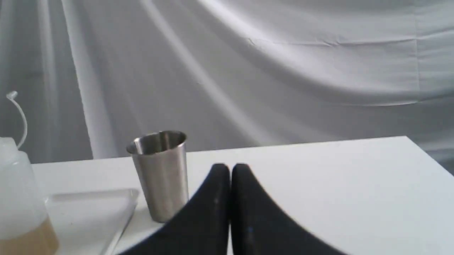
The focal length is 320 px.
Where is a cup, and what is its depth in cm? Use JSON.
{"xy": [160, 173], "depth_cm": 45.7}
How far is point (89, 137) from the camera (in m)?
1.32
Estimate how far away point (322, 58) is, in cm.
109.8
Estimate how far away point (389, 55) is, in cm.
107.1
